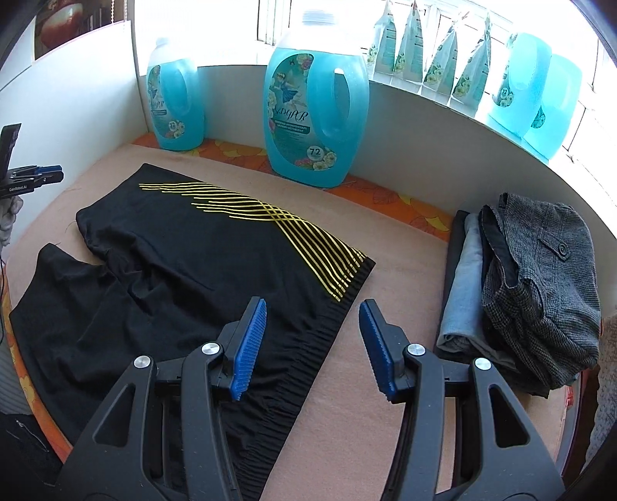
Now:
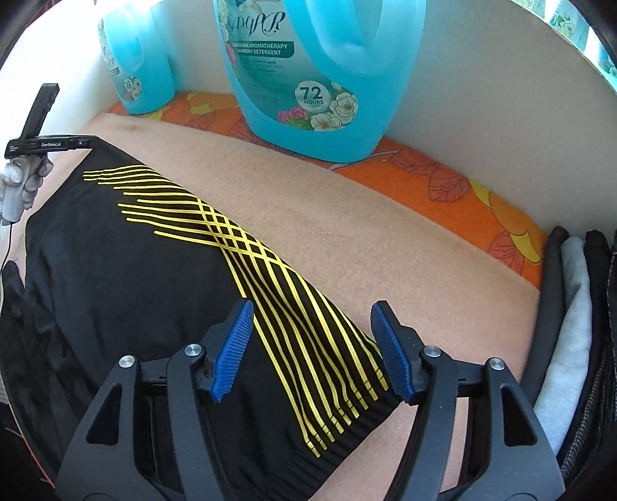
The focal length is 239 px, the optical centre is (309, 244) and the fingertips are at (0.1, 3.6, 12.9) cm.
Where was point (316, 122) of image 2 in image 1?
[316, 166]
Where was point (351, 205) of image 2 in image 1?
[338, 205]
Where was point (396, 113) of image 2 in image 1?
[354, 161]
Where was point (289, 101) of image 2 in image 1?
[303, 155]
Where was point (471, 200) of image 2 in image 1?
[399, 202]
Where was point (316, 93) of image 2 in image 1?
[317, 152]
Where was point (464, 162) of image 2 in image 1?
[394, 184]
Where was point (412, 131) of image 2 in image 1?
[361, 170]
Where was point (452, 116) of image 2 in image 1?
[383, 159]
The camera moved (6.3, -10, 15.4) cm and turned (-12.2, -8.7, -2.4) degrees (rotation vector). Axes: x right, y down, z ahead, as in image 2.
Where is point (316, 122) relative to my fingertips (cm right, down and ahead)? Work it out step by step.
In image 1: (316, 166)
Lens distortion: small
With the camera's turn undone = (316, 166) rotated by (12.2, 8.7, 2.4) degrees = (360, 104)
Shift in x = 360 - 316 = 44 px
Pixels from centre = 360 - 309 = 51 px
Depth = (focal length · move right - pixels from centre · move ahead) / shift = (239 · 6.3 - 51 · 15.4) / 44 = (1505.7 - 785.4) / 44 = 720.3 / 44 = 16.4 cm
Right of the camera ≈ 0.6 cm
Down from the camera ≈ -9.2 cm
Offset = (right, down, depth) - fingertips = (0.6, -9.2, 16.4) - (0.1, 3.6, 12.9) = (0.5, -12.8, 3.5) cm
Between the fingers? no
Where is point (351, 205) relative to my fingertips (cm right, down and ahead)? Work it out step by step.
In image 1: (338, 205)
Lens distortion: small
With the camera's turn undone = (338, 205) rotated by (12.2, 8.7, 2.4) degrees = (382, 150)
Shift in y = 150 - 205 = -55 px
Pixels from centre = 150 - 244 = -94 px
Depth = (focal length · move down - pixels from centre · move ahead) / shift = (239 · (-10) - (-94) · 15.4) / (-55) = (-2390 - (-1447.6)) / (-55) = -942.4 / (-55) = 17.1 cm
Right of the camera = (x - centre x) · depth / focal length = (351 - 309) · 17.1 / 239 = 3.0 cm
Down from the camera = (y - centre y) · depth / focal length = (205 - 244) · 17.1 / 239 = -2.8 cm
Offset = (right, down, depth) - fingertips = (3.0, -2.8, 17.1) - (0.1, 3.6, 12.9) = (2.9, -6.4, 4.2) cm
Between the fingers? no
